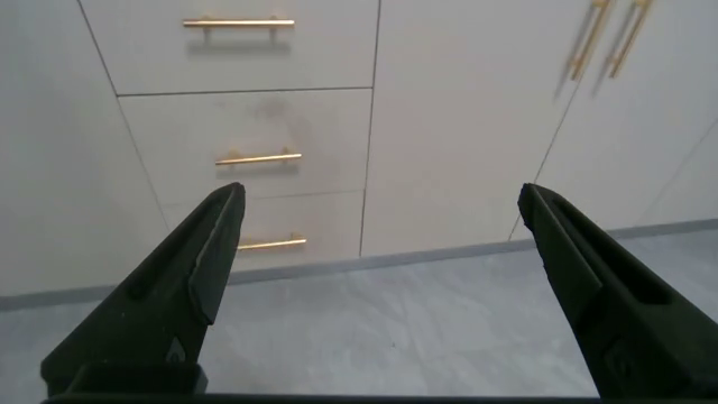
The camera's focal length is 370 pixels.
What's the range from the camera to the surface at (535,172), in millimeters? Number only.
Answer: 853
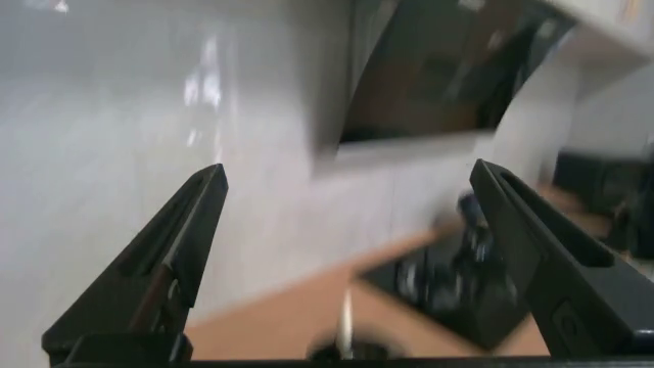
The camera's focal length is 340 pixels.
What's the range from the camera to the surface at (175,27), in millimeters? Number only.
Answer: 606
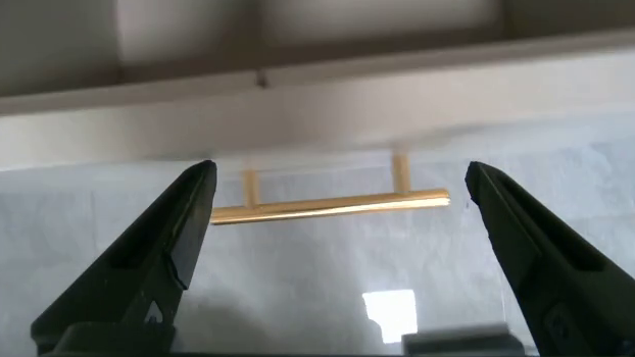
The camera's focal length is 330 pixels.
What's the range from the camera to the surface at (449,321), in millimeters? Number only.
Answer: 285
